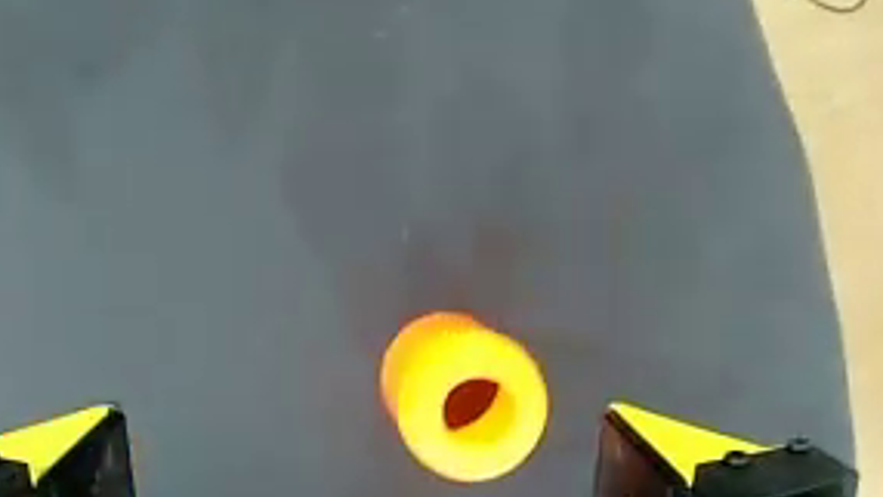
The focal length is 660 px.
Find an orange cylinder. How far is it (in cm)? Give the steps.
Pixel: (461, 387)
Opposite edges: (409, 449), (513, 344)
Apparent span = sqrt((513 - 409)^2 + (449 - 344)^2) = 148 px
True span: about 2.8 cm
Depth = focal length * true span / apparent span = 660 * 2.8 / 148 = 12.5 cm
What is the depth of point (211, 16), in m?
0.172
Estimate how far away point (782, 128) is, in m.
0.168
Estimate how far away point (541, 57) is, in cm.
17.1
